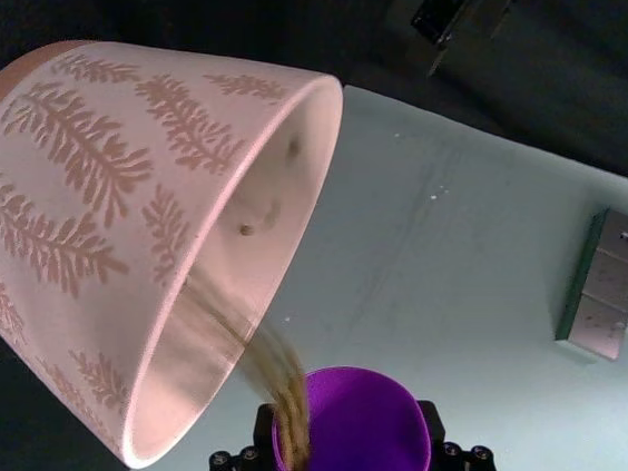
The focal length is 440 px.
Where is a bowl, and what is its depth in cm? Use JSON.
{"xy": [92, 213], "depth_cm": 9.0}
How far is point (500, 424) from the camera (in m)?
0.71
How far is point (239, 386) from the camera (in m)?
0.72
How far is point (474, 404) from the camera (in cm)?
71.6
